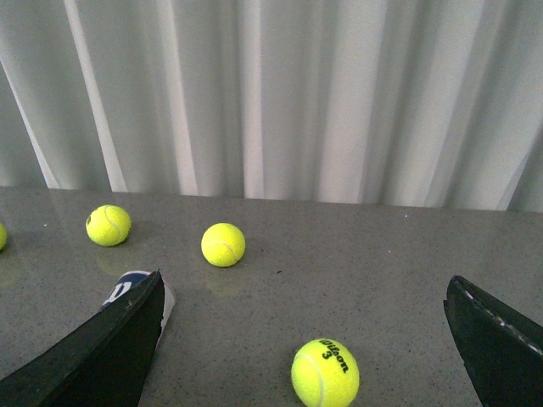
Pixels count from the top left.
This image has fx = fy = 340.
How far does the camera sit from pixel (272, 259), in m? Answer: 0.556m.
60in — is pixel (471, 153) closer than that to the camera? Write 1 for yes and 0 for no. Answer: 1
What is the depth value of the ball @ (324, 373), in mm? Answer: 319mm.
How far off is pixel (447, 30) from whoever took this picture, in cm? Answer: 56.1cm.
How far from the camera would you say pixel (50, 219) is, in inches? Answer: 25.3in.
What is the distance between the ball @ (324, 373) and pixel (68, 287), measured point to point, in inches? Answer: 15.4in.
